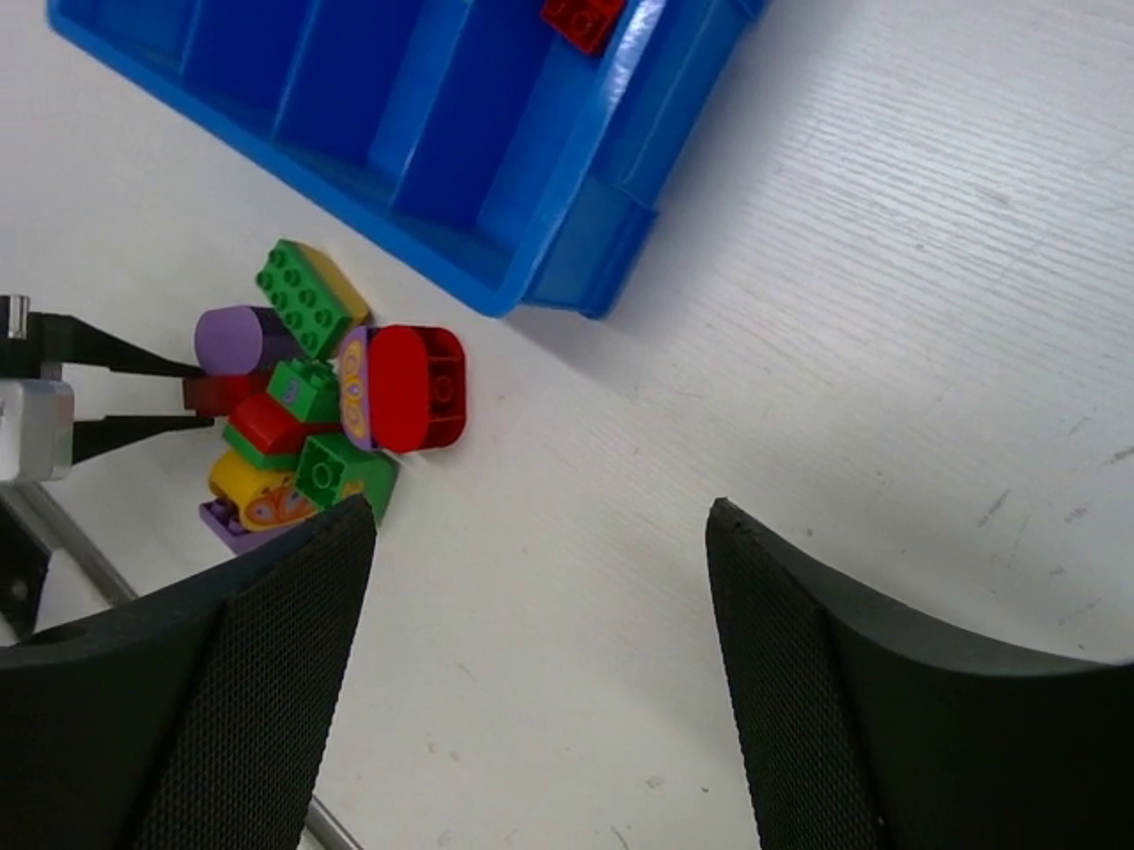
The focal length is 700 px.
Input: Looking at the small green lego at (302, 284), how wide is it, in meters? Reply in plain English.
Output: The physical width of the small green lego at (302, 284) comes out to 0.039 meters.
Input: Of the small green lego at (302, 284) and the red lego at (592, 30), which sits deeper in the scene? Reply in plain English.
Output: Checking the small green lego at (302, 284) against the red lego at (592, 30), the farther from the camera turns out to be the small green lego.
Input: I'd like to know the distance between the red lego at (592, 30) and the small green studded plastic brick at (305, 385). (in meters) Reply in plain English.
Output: The 3D distance between the red lego at (592, 30) and the small green studded plastic brick at (305, 385) comes to 0.214 meters.
